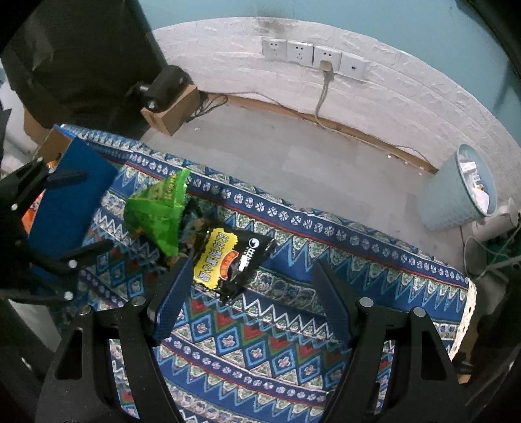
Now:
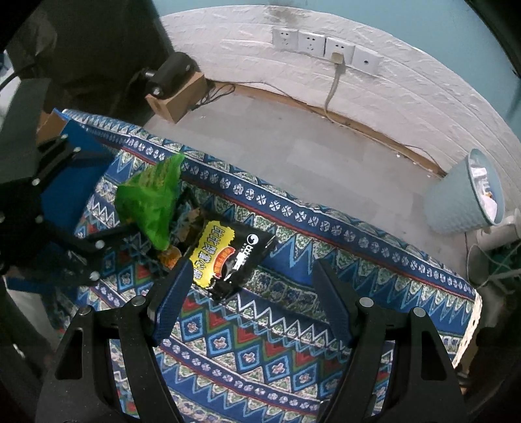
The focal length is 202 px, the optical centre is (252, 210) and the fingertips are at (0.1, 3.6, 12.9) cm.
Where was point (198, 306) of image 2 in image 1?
[206, 307]
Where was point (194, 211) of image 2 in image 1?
[200, 220]
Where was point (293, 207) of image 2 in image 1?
[289, 212]
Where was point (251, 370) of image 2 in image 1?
[258, 365]
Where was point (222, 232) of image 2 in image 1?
[226, 238]
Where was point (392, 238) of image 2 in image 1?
[382, 235]
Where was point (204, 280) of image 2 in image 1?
[212, 282]
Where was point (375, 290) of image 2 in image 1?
[368, 283]
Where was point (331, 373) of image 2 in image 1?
[334, 364]
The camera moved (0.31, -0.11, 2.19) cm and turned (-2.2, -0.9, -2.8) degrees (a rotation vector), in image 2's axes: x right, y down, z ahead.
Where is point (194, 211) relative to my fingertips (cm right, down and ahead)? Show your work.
Same point in image 1: (200, 220)
Lens distortion: small
With the camera's turn undone = (200, 220) rotated by (2.2, 0.9, 2.8) degrees = (203, 210)
Parallax in x = 203 - 194 = 9 px, too small to triangulate
Depth by eye: about 19.6 cm
Right of the camera: about -5.8 cm
Down from the camera: about 0.1 cm
From the fingertips = (right, down, depth) - fingertips = (-5.8, 0.1, 19.6) - (0.1, 3.6, 12.9) = (-5.9, -3.5, 6.7) cm
Between the fingers? no
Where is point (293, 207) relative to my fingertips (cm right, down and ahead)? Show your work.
Same point in image 1: (289, 212)
Lens distortion: small
With the camera's turn undone = (289, 212) rotated by (2.2, 0.9, 2.8) degrees = (292, 206)
Parallax in x = 292 - 293 = -1 px, too small to triangulate
Depth by eye: about 19.3 cm
Right of the camera = (x - centre x) * depth / focal length = (293 - 252) * 19.3 / 202 = 3.9 cm
Down from the camera = (y - centre y) * depth / focal length = (207 - 210) * 19.3 / 202 = -0.3 cm
From the fingertips = (right, down, depth) - fingertips = (3.9, -0.3, 19.3) - (0.1, 3.6, 12.9) = (3.8, -3.9, 6.4) cm
Between the fingers? no
